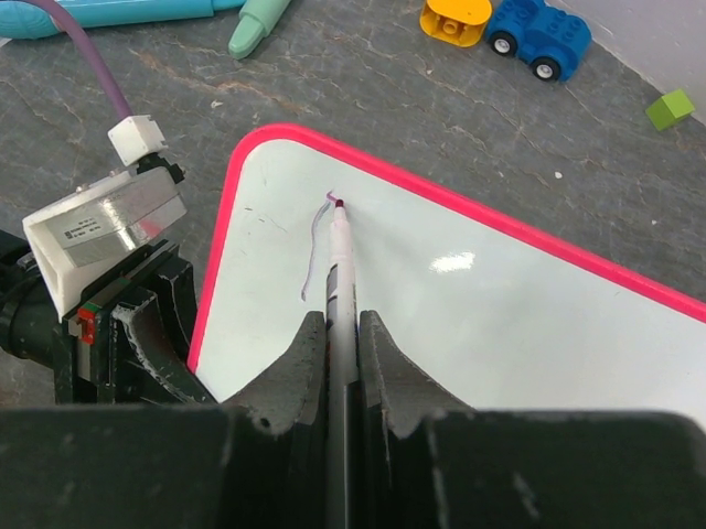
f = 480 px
**Which one is more distant from the lens: the surface at [485, 308] or the surface at [665, 170]? Answer in a sentence.**
The farther one is the surface at [665, 170].

**Which one is more distant from the lens: the surface at [135, 344] or the surface at [588, 227]? Answer in a sentence.**
The farther one is the surface at [588, 227].

**Which one is more distant from the lens: the surface at [451, 291] or the surface at [339, 85]? Answer in a sentence.**
The farther one is the surface at [339, 85].

**Give me the depth of the surface at [435, 185]. Tell me briefly.**
Roughly 17.9 cm from the viewpoint.

**What distance separates the surface at [588, 227] from the surface at [435, 185]? Answer in a sentence.**
I'd say 31.5 cm.

